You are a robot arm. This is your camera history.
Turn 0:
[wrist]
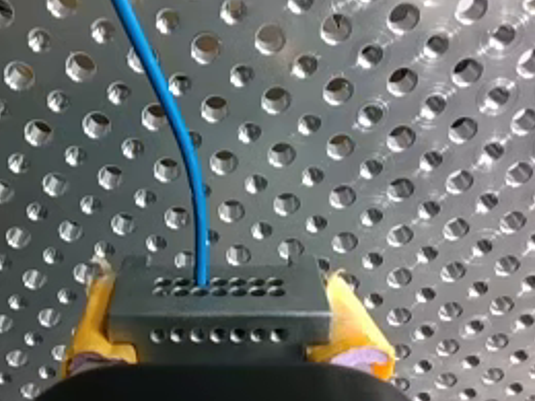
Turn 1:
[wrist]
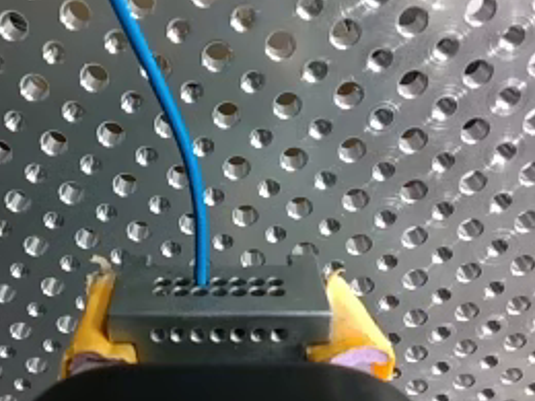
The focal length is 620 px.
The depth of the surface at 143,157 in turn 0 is 8.3 inches.
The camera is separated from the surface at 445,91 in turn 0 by 8.2 inches.
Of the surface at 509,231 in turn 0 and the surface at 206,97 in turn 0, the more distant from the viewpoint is the surface at 509,231 in turn 0.
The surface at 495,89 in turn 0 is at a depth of 8.3 inches.
